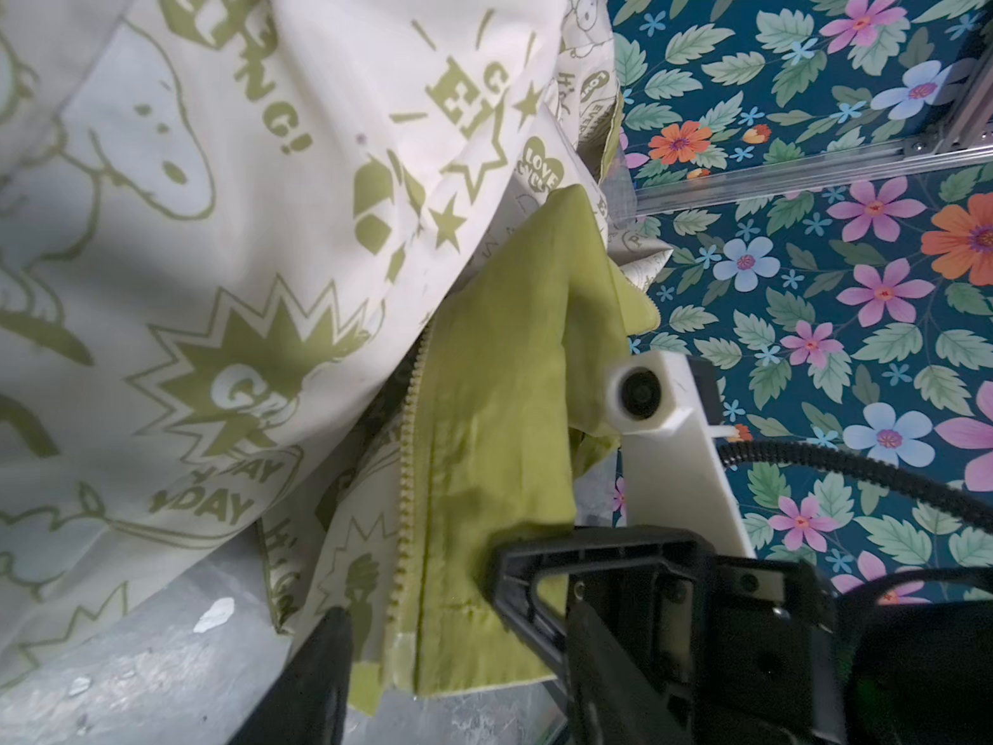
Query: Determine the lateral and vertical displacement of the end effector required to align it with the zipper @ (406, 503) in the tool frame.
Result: Left 0.7 inches; up 0.0 inches
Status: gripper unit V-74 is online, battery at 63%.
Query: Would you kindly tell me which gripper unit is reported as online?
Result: The gripper unit reported as online is V-74.
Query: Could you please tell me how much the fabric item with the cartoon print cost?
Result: Can't tell from the photo.
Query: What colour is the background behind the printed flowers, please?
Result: The background behind the flowers is dark teal blue.
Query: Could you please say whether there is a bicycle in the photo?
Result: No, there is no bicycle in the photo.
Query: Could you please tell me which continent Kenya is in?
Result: Africa.
